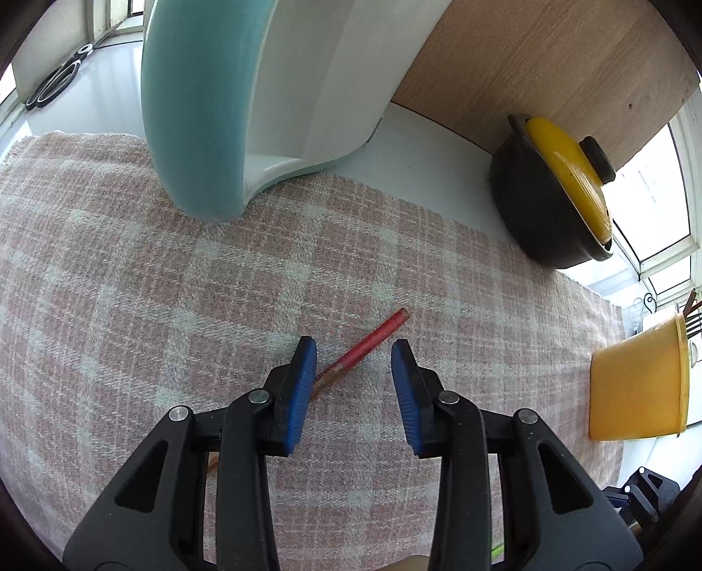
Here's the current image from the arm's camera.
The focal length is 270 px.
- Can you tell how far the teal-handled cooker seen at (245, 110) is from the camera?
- 5.7cm
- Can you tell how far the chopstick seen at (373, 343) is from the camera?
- 13.3cm
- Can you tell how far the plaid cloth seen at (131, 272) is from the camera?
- 10.3cm
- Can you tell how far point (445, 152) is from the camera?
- 23.5cm
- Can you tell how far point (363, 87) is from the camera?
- 10.9cm
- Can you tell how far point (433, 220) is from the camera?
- 18.5cm
